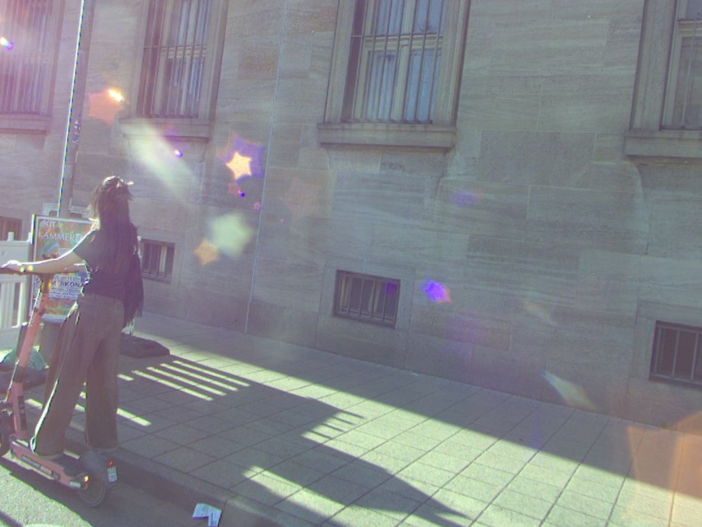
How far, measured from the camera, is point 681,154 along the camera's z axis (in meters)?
6.12

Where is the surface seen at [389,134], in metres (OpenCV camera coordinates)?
(0.42, -1.38, 7.41)

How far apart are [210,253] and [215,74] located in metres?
2.28

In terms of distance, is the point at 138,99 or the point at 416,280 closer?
the point at 416,280

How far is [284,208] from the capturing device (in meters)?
8.13

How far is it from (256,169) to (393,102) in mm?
1961

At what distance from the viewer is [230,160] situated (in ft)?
28.1

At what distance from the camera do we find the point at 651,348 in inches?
247

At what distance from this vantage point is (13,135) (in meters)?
10.7

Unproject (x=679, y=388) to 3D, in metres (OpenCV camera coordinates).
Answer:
(2.89, 1.06, 6.13)

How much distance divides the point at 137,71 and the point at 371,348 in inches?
205

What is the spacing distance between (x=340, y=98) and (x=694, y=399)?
4.67m

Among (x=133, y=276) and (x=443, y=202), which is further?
(x=443, y=202)

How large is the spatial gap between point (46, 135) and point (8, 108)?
4.24 ft

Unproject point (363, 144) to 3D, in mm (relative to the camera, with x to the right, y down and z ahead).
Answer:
(131, -1305, 7558)

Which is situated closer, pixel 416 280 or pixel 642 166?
pixel 642 166

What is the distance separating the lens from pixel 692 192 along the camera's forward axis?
6.15 metres

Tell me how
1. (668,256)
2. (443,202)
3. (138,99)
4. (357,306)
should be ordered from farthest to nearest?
1. (138,99)
2. (357,306)
3. (443,202)
4. (668,256)

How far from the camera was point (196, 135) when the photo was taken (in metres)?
8.70

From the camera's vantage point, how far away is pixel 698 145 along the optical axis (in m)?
6.05

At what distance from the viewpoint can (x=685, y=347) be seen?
631 cm

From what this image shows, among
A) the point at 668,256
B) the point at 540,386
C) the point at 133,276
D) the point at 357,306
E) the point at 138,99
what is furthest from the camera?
the point at 138,99

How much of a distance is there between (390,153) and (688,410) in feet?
12.4
